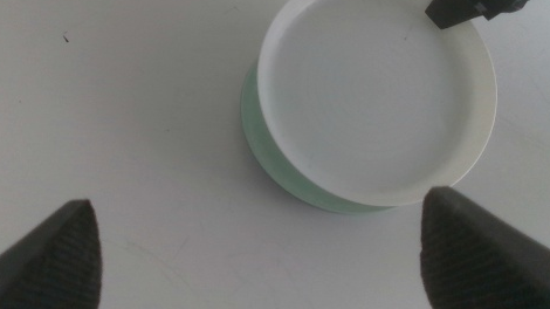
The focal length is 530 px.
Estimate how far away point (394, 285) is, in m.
0.417
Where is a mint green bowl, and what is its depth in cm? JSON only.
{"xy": [276, 164], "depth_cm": 42.3}
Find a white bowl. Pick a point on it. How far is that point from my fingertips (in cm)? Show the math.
Where the fingertips would meet: pixel (264, 237), depth ~ 11.9 cm
White bowl: pixel (370, 93), depth ~ 41.5 cm
Forward = object depth - fingertip depth = 41.5 - 11.9 = 29.6 cm
Right of the fingertips ~ 9.3 cm
Down from the fingertips ~ -3.6 cm
Distance = sqrt(forward**2 + right**2 + down**2) = sqrt(29.6**2 + 9.3**2 + (-3.6)**2) = 31.2 cm
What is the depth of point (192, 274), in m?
0.411
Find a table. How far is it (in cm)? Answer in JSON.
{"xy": [49, 64], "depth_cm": 49.4}
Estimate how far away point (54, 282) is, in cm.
9.4
